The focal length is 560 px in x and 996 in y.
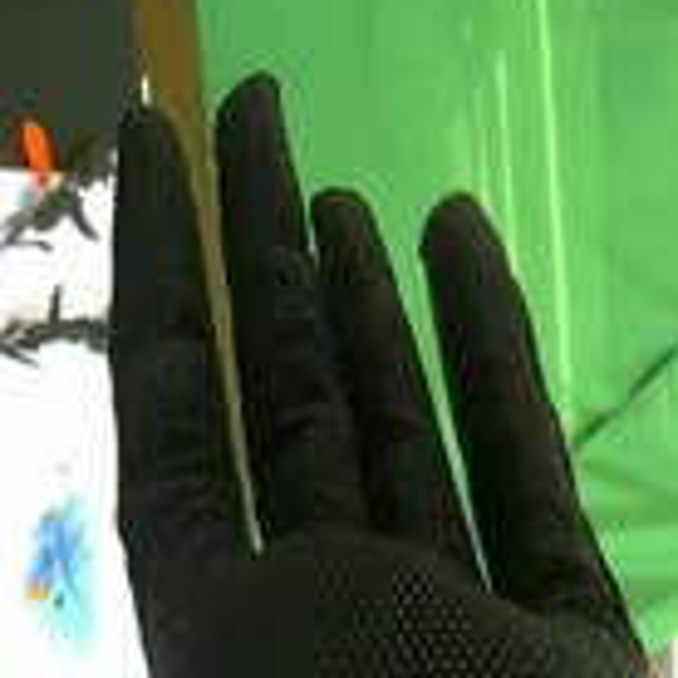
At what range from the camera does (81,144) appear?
32.1cm

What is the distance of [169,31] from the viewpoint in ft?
1.489

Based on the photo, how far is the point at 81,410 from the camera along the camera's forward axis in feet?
0.995

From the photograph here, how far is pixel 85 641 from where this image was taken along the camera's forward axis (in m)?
0.293

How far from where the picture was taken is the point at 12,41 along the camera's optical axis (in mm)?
274

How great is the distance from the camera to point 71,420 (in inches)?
11.64

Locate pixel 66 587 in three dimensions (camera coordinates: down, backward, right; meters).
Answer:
(0.067, -0.282, -0.130)

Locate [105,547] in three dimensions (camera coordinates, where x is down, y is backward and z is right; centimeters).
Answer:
(6.3, -31.3, -12.4)

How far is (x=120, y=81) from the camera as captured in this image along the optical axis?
37.0 centimetres

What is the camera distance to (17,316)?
26.5 centimetres

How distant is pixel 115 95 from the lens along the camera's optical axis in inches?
14.19
